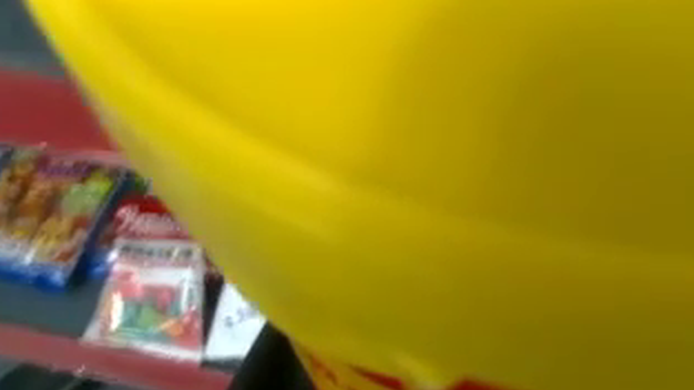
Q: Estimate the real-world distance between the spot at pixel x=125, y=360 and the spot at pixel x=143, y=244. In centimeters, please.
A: 11.9
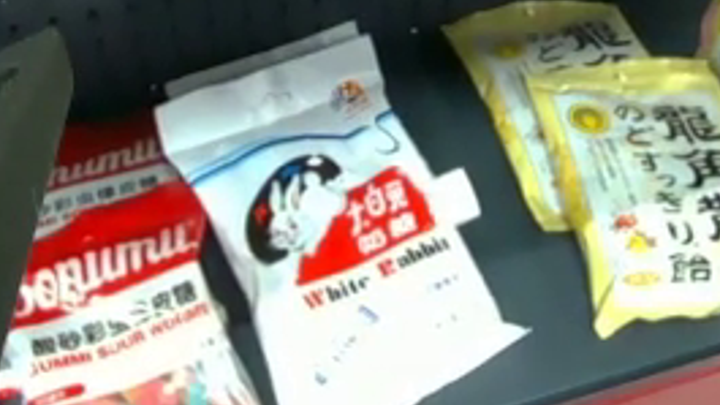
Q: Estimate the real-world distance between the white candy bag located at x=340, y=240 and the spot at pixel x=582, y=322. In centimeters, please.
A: 14.4
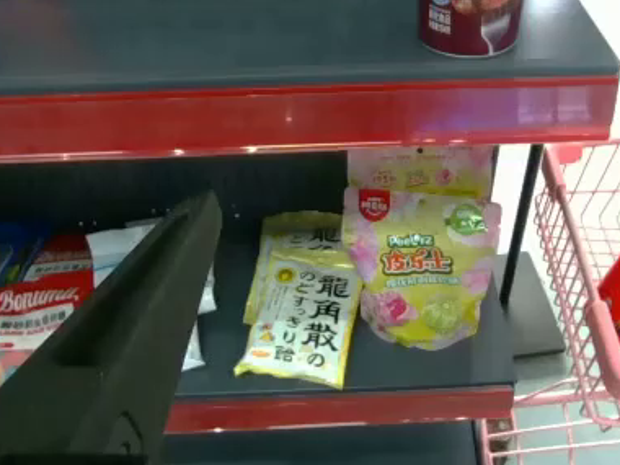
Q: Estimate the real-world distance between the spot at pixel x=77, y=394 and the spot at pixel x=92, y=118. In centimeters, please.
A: 30.5
